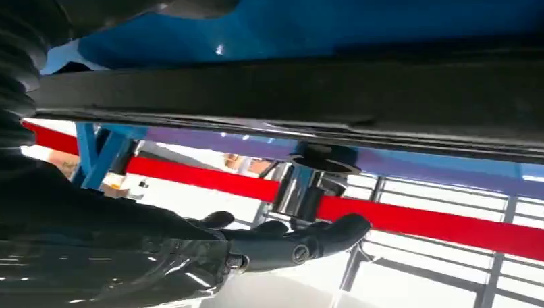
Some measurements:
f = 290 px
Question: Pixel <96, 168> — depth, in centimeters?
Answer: Looks like 46.8 cm.

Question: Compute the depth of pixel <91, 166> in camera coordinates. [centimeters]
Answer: 46.4 cm.

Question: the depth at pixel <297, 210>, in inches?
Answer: 16.7 in, roughly.

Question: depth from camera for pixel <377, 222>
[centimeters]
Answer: Depth: 39.7 cm.

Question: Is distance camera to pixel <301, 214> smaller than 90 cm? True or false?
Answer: true

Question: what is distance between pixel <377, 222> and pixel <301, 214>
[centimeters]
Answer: My estimate is 10.5 cm.

